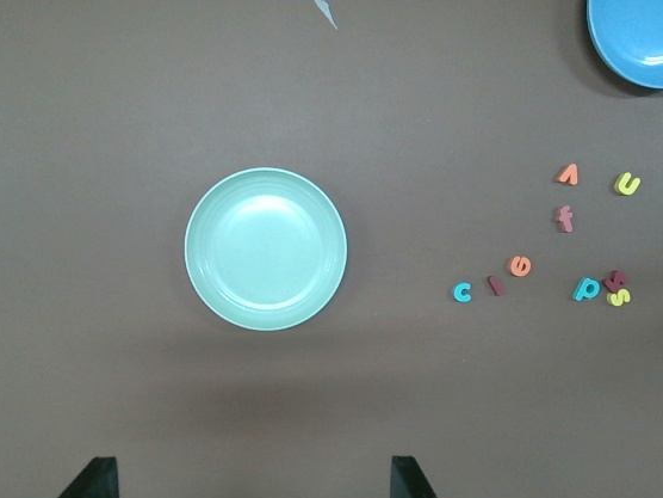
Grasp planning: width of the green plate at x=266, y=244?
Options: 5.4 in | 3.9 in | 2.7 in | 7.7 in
7.7 in
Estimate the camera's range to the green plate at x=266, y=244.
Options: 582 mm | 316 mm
582 mm
